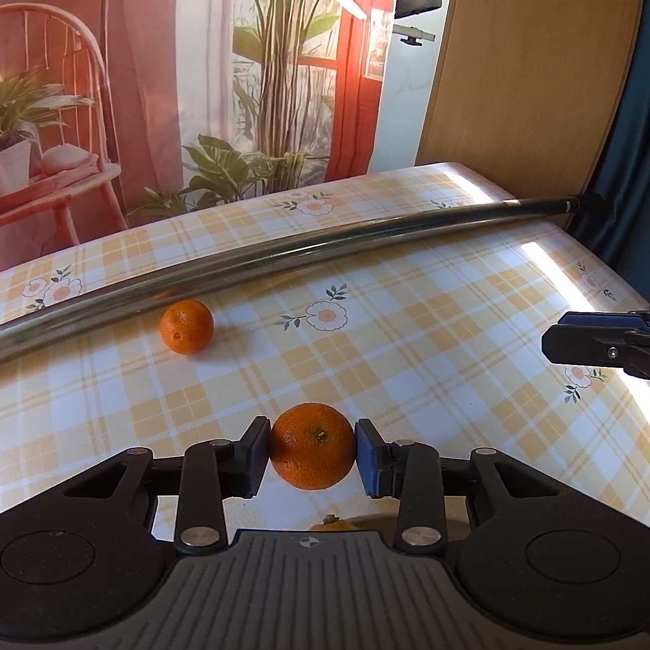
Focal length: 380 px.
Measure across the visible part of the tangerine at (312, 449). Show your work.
Actual size ≈ 3.3 cm
Endpoints: (312, 402), (312, 490)
Size in pixels = 490 − 402 = 88 px
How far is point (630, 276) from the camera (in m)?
0.42
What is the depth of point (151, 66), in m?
0.43
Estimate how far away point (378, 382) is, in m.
0.24
